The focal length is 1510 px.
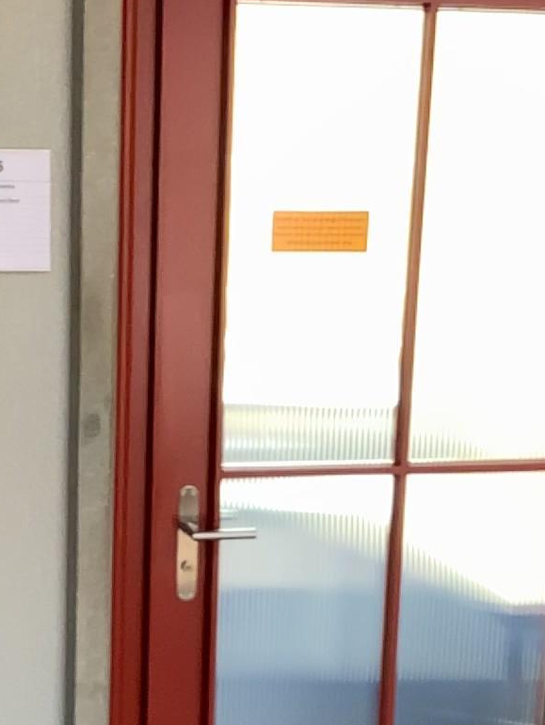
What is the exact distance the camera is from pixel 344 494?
3.03m

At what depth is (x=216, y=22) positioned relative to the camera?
287cm

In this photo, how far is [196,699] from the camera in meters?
2.99

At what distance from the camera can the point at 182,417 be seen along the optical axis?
293cm

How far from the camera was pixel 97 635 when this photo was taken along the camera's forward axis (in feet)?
9.67

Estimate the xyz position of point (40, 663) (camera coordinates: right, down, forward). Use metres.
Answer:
(-0.44, 0.58, 2.84)

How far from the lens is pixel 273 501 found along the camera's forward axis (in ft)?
9.79

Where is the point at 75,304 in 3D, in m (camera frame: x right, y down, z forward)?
(-0.37, -0.11, 2.83)

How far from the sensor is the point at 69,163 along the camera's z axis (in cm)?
278

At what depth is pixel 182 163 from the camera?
9.44 feet

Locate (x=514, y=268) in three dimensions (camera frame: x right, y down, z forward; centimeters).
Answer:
(48, -18, 314)

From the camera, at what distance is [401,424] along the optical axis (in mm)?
3055
